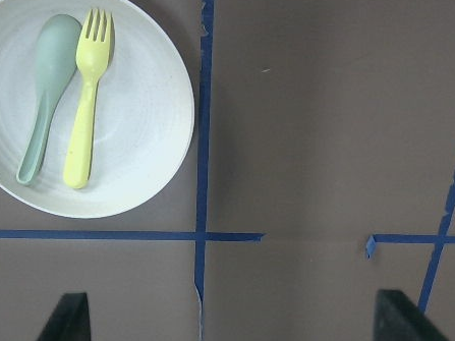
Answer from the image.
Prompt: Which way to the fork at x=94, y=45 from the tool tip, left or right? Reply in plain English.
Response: Aligning the TCP with the fork requires a shift to the left.

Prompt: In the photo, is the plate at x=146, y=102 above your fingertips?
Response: Yes.

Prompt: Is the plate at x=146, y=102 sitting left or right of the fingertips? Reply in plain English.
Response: Relative to the gripper, the plate is on the left.

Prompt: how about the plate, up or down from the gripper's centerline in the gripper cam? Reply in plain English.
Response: For the jaws to point directly at the plate, the camera frame direction is up.

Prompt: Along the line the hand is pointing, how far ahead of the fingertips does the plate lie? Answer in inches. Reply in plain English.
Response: Along the gripper's pointing direction, the plate lies ahead of the fingertips by 10.5 inches.

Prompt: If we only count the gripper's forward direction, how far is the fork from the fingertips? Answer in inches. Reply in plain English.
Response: Moving straight along its axis, the tool tip reaches the level of the fork after 9.4 inches.

